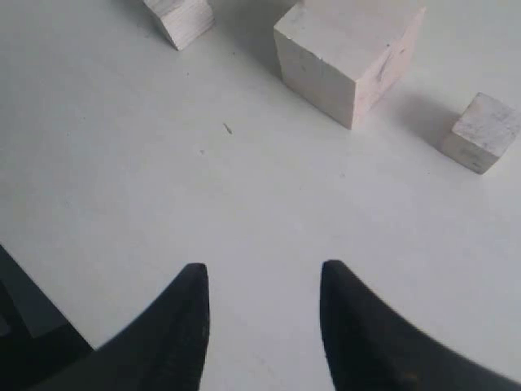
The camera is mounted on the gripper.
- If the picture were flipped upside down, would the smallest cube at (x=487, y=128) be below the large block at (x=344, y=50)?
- no
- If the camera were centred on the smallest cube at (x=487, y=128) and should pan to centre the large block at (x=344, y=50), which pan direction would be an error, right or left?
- right
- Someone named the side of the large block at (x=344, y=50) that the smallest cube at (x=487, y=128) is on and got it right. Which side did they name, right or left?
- right
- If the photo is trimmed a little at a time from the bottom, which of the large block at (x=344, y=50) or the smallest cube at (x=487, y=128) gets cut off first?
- the smallest cube
